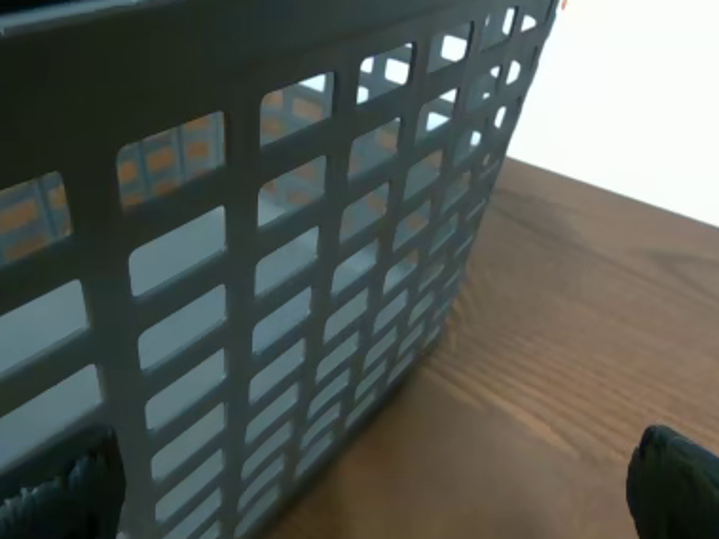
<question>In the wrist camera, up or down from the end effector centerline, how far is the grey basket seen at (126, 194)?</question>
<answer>0.030 m up.</answer>
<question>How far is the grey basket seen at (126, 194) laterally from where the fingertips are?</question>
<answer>0.045 m to the left.</answer>
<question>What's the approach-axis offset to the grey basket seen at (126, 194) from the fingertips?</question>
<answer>0.036 m.</answer>
